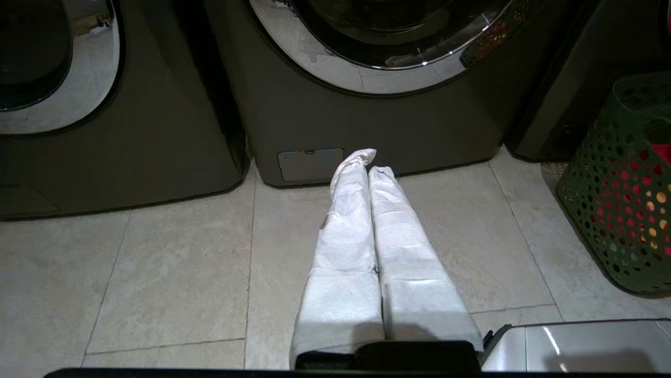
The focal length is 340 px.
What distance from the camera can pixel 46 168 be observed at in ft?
2.648

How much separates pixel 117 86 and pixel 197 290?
0.486 m

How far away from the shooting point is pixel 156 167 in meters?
0.859

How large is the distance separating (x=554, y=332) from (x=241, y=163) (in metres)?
0.831

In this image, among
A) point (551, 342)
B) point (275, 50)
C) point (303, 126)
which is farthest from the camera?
point (303, 126)

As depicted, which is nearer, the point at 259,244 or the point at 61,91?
the point at 61,91

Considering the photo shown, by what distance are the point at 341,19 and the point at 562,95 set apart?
592 mm

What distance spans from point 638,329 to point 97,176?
3.700 feet

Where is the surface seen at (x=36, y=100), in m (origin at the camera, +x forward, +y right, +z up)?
(0.667, -0.583, 0.175)

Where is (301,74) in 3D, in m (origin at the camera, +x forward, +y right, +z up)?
(0.690, -0.064, 0.233)

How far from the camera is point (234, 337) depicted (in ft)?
2.487

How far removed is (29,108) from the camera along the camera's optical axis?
678 mm

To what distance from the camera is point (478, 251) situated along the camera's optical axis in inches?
33.78

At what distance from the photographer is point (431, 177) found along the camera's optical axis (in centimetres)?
101.4

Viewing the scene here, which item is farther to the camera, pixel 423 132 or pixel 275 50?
pixel 423 132

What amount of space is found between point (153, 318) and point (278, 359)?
12.54 inches

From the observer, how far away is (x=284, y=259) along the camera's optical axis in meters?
0.872

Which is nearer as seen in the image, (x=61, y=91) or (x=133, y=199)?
(x=61, y=91)

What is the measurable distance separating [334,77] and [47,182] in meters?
0.761

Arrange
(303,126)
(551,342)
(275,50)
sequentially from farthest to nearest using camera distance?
(303,126)
(275,50)
(551,342)

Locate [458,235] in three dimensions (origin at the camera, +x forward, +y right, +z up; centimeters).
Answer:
(88.8, 32.9, -12.1)

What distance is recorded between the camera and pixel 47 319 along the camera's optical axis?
806 mm

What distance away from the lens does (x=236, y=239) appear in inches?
35.92
